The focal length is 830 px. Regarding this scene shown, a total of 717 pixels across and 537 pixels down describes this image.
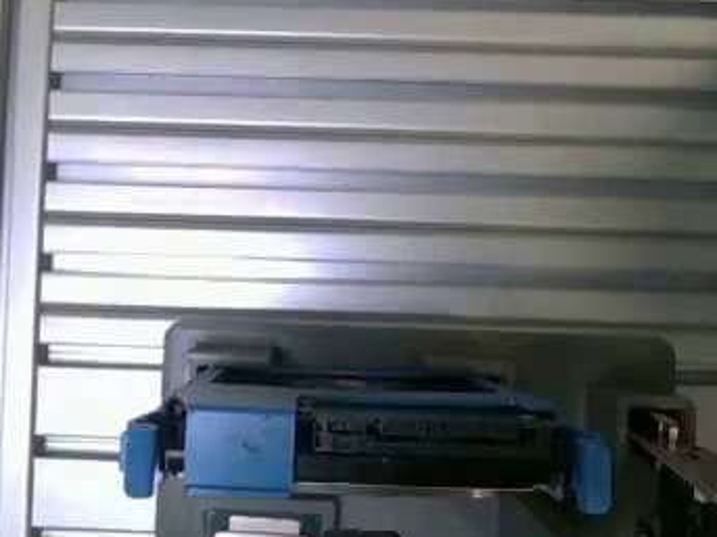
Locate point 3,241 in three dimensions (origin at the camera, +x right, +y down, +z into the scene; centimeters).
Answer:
(-15.8, -1.2, 35.4)

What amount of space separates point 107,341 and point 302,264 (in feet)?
0.296

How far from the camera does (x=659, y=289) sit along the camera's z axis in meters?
0.360

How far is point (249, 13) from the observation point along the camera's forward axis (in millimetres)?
353

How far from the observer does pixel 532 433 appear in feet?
0.670

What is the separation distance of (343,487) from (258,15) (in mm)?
227

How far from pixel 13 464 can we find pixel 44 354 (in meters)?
0.049

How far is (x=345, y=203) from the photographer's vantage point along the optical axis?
35.4cm

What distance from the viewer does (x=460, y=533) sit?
1.135 feet

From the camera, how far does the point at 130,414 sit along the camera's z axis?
349 mm

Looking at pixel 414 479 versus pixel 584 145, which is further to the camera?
pixel 584 145

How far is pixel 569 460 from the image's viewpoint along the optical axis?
0.661ft

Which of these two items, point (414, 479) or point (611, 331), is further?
point (611, 331)

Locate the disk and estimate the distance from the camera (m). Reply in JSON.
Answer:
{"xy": [362, 439], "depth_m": 0.200}

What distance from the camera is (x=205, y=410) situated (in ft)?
0.632

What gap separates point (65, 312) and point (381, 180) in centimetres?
14.8

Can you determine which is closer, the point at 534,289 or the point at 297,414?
the point at 297,414

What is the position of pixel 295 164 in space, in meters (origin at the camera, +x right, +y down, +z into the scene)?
(-0.027, -0.045, 0.353)
